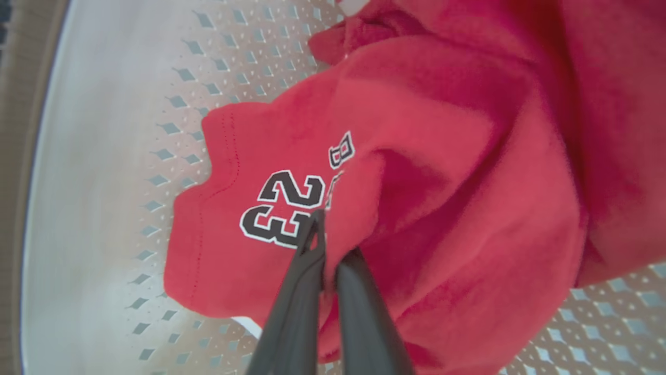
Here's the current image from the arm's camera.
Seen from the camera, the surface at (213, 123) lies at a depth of 14 cm.
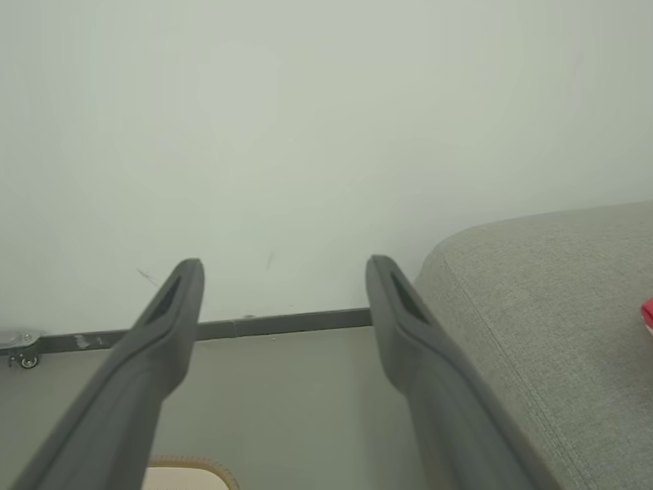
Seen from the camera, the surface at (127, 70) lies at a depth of 66 cm.
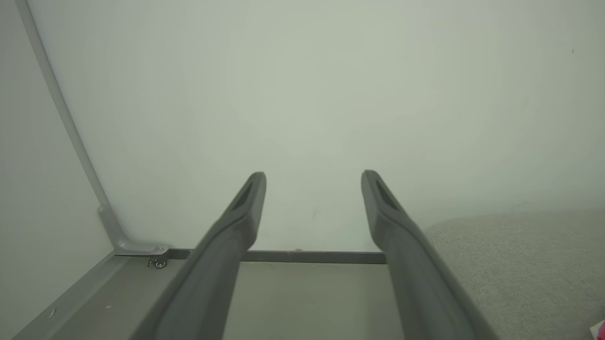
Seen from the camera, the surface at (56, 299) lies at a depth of 66 cm.
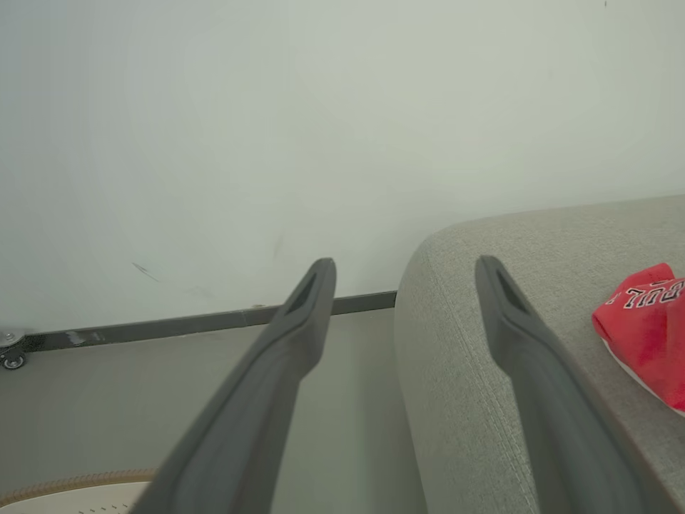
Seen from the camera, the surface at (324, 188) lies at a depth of 69 cm.
